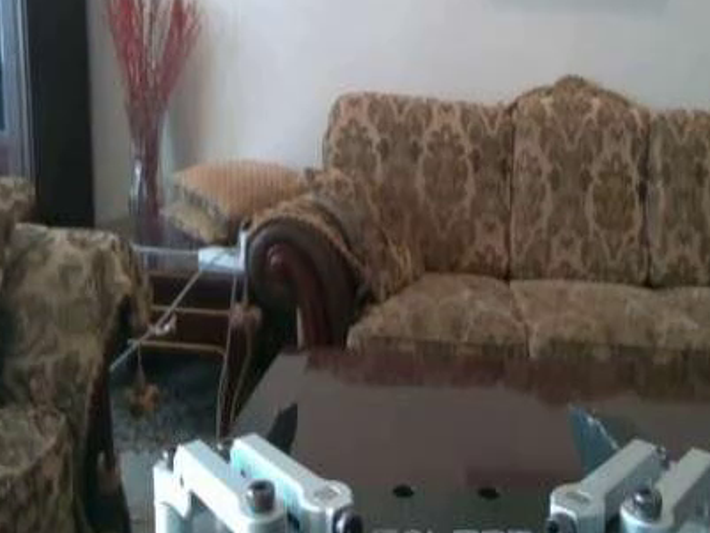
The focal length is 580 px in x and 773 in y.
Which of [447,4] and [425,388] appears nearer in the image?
[425,388]

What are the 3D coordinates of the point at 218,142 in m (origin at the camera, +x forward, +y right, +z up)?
(2.693, -0.619, 0.430)

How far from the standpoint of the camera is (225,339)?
192.6 centimetres

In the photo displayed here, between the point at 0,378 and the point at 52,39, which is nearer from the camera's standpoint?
the point at 0,378

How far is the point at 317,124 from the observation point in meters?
2.61

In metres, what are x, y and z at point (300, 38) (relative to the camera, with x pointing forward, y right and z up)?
(2.578, -0.241, 0.769)

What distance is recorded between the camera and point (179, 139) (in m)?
2.72

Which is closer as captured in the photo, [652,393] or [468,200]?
[652,393]

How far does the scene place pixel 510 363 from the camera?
50.49 inches

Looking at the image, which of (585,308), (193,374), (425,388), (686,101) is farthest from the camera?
(686,101)

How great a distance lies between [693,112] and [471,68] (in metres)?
0.91

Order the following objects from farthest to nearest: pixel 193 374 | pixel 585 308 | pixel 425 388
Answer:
1. pixel 193 374
2. pixel 585 308
3. pixel 425 388

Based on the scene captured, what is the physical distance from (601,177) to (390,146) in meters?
0.83

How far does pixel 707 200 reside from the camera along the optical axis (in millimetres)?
2087

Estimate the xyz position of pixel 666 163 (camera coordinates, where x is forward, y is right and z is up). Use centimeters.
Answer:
(213.1, 121.1, 29.9)

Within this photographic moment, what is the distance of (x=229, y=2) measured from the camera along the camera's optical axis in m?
2.61

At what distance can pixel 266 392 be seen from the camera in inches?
44.32

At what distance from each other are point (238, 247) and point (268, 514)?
183.4 cm

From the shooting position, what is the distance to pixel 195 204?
88.31 inches

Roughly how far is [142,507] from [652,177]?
1982 millimetres

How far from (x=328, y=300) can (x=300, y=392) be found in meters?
0.65

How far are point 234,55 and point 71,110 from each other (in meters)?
0.73

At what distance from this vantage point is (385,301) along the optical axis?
1841 mm
